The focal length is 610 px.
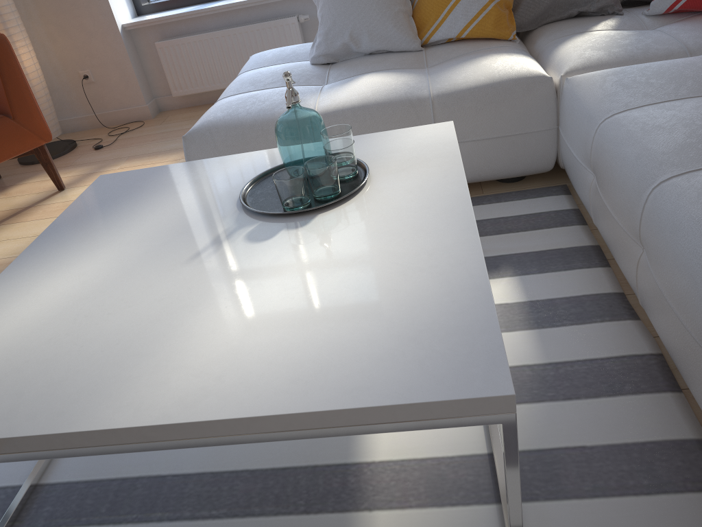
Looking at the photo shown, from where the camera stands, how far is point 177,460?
4.61 ft

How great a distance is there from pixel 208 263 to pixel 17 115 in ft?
7.28

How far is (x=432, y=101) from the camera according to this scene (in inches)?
82.5

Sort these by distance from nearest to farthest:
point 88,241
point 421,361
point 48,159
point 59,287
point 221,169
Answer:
point 421,361, point 59,287, point 88,241, point 221,169, point 48,159

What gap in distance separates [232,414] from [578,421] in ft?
2.57

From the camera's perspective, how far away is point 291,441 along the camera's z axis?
1390mm

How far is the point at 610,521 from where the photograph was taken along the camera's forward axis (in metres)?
1.09

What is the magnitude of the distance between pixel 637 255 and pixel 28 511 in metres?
1.50

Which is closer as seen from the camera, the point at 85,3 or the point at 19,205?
the point at 19,205

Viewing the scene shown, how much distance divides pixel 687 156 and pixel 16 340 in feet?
4.72

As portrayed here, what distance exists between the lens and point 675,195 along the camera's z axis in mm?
1240

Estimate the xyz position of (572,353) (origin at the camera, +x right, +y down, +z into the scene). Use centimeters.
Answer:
(53, 22, 146)

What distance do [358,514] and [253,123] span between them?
146 centimetres

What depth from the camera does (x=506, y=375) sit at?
2.74 feet

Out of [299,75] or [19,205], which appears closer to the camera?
[299,75]

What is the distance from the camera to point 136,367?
1.01 m

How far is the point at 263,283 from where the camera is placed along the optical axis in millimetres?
1163

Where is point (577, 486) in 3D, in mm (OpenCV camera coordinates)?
(432, 425, 1160)

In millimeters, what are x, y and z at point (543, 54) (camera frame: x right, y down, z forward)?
(729, -788, 2296)

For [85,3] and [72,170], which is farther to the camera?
[85,3]

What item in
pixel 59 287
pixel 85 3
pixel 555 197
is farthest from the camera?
pixel 85 3

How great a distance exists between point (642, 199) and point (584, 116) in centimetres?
51

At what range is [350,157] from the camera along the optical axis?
1478 millimetres
